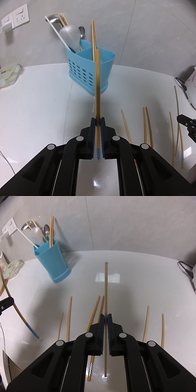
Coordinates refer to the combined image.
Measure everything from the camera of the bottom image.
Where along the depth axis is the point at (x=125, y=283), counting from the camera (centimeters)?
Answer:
28.0
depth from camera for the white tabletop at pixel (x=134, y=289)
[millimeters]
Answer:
265
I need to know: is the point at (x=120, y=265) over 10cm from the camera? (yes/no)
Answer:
Yes
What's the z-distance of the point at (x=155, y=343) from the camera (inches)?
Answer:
2.4
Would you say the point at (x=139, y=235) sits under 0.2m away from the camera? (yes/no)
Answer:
No
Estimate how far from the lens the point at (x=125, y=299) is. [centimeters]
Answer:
25.4
